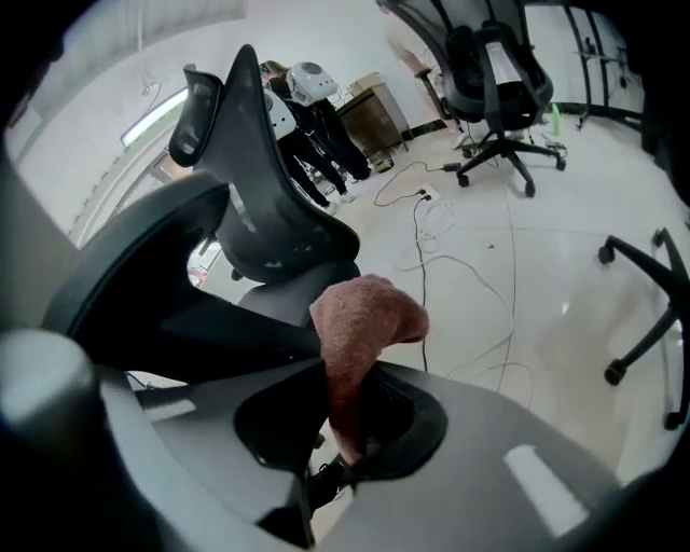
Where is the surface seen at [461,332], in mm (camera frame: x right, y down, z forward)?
(379, 183, 455)

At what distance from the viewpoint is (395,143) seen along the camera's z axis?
1.431 meters

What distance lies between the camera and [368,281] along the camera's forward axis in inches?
4.08

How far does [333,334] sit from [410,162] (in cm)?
170.9

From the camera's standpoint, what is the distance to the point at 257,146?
0.231 meters

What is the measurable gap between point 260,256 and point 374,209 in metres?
0.974

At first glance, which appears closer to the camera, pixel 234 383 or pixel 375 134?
pixel 234 383

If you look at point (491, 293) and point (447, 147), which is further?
point (447, 147)

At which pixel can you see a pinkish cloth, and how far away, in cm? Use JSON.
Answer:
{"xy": [360, 317], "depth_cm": 9.1}

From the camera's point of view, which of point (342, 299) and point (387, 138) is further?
point (387, 138)

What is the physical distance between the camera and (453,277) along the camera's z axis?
1.852ft

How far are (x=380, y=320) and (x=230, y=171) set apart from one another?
1.533ft

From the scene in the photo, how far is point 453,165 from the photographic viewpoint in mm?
844

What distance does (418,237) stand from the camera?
2.504ft

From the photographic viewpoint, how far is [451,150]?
1.000 metres

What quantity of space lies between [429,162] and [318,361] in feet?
5.124

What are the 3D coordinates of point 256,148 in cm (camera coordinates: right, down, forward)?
(-17.0, -24.2, 23.5)

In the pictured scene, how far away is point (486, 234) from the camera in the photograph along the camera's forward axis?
0.552 meters
